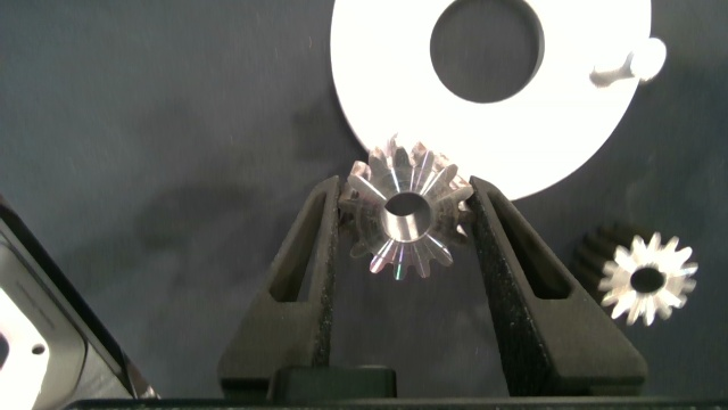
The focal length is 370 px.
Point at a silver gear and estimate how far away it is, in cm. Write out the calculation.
Pixel: (651, 256)
Edge pixels: (603, 268), (690, 290)
Span in the image = √((690 - 603)² + (290 - 268)²) = 90 px
Real span ≈ 4.1 cm
Depth = focal length × real span / span in the image = 370 × 4.1 / 90 = 16.9 cm
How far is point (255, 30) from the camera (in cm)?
16.8
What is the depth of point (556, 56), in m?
0.158
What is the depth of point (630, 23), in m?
0.154
